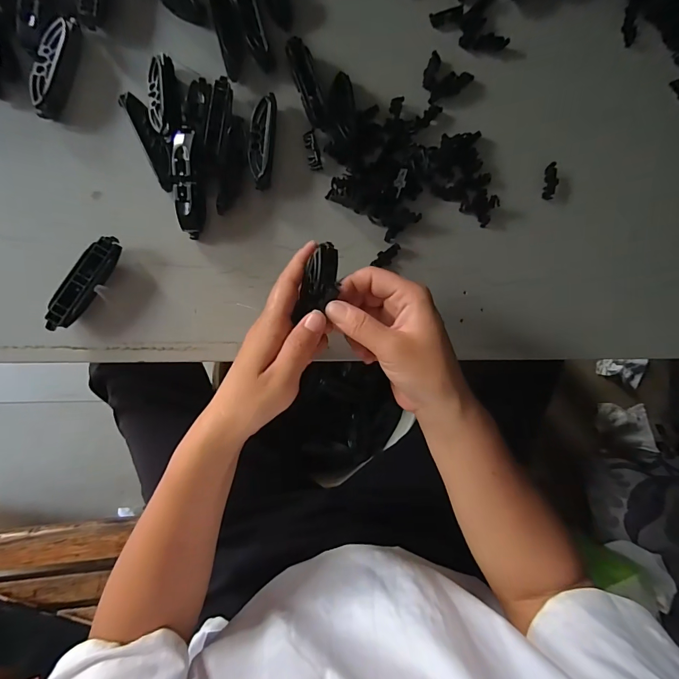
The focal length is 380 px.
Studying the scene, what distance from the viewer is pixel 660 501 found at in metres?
0.550

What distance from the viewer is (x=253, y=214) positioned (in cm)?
32.8

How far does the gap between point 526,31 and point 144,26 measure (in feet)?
1.167

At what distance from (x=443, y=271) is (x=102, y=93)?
1.072 ft

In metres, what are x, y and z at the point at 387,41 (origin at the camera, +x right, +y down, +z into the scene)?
(0.044, -0.278, 0.357)

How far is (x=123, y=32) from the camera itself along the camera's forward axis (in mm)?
317

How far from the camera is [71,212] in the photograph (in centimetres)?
30.6

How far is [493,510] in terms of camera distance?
0.290 meters

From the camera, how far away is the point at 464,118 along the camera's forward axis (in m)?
0.365

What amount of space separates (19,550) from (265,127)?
2.057ft

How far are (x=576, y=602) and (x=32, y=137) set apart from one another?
1.756 feet

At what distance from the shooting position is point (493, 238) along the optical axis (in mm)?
360

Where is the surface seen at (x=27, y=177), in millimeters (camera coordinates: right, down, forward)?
(-247, -129, 303)

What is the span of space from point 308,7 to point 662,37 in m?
0.375

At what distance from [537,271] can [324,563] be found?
34.1 centimetres

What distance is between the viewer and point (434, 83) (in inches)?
14.13

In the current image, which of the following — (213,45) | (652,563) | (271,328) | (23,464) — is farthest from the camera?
(23,464)

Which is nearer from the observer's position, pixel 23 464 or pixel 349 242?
pixel 349 242

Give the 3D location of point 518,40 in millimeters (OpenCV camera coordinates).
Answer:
(176, -293, 374)

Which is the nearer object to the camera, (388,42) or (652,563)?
(388,42)

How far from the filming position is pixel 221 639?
30.0cm

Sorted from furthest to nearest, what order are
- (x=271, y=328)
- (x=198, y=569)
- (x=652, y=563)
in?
(x=652, y=563), (x=198, y=569), (x=271, y=328)
